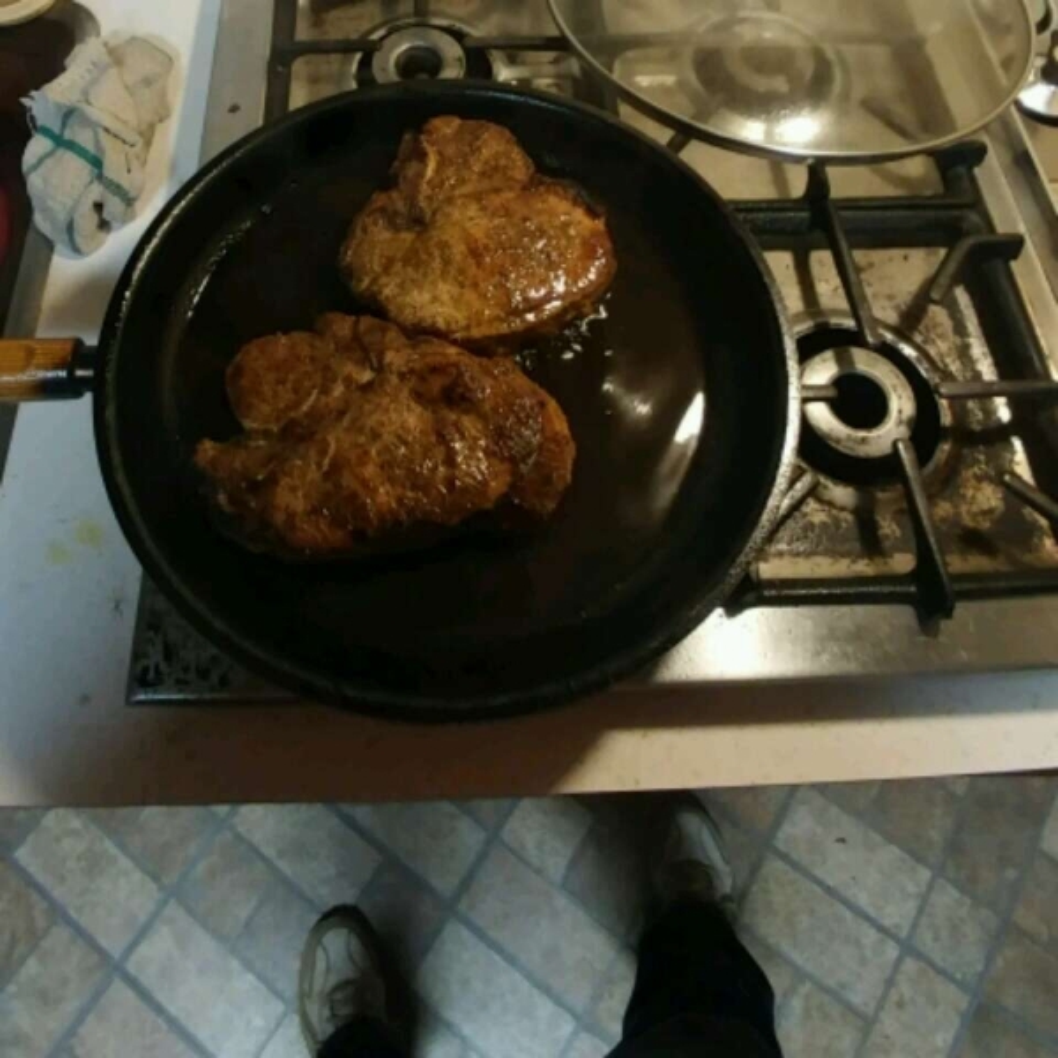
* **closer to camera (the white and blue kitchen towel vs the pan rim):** the pan rim
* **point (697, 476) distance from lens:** 0.885 meters
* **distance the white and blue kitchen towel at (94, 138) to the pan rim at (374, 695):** 0.423 meters
